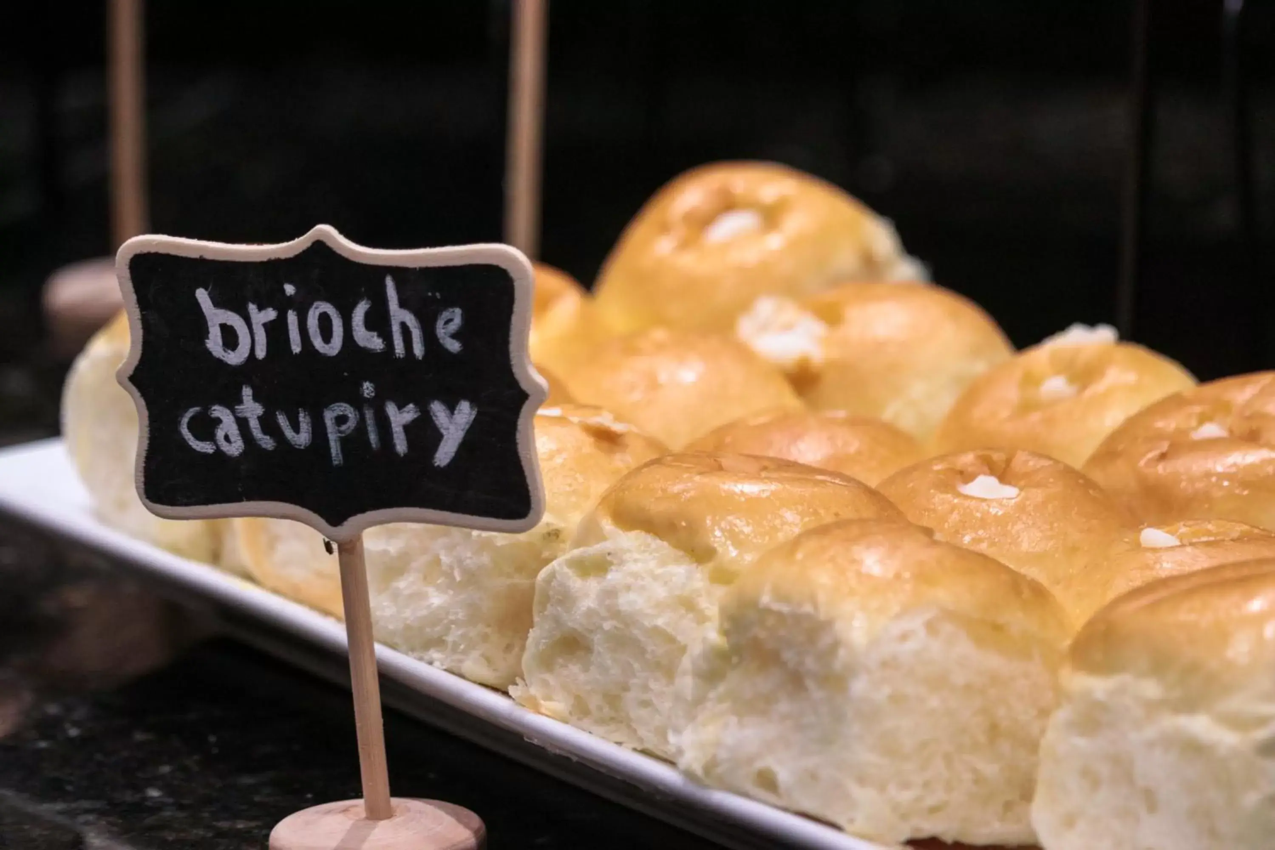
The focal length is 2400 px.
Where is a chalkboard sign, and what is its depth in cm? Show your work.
Position in the image: (334, 383)
Opposite edges: (128, 360), (537, 406)
Span in the image = √((537 − 128)² + (406 − 360)²) = 412 px
Real span ≈ 6.6 cm
Depth = focal length × real span ÷ span in the image = 2400 × 6.6 ÷ 412 = 38.4 cm
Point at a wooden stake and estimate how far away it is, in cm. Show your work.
Position in the image: (365, 678)
Opposite edges: (349, 540), (380, 818)
Span in the image = √((380 − 349)² + (818 − 540)²) = 280 px
Real span ≈ 4.6 cm
Depth = focal length × real span ÷ span in the image = 2400 × 4.6 ÷ 280 = 39.4 cm
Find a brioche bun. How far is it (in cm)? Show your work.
Position in the image: (462, 566)
Opposite edges: (328, 612), (661, 451)
Span in the image = √((661 − 328)² + (612 − 451)²) = 370 px
Real span ≈ 6.9 cm
Depth = focal length × real span ÷ span in the image = 2400 × 6.9 ÷ 370 = 44.8 cm
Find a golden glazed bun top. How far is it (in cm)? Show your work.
Position in the image: (890, 581)
Opposite edges: (747, 571), (1056, 602)
Span in the image = √((1056 − 747)² + (602 − 571)²) = 311 px
Real span ≈ 4.9 cm
Depth = focal length × real span ÷ span in the image = 2400 × 4.9 ÷ 311 = 37.8 cm
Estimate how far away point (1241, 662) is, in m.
0.355
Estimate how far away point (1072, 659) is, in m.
0.377
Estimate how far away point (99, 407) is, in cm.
53.6
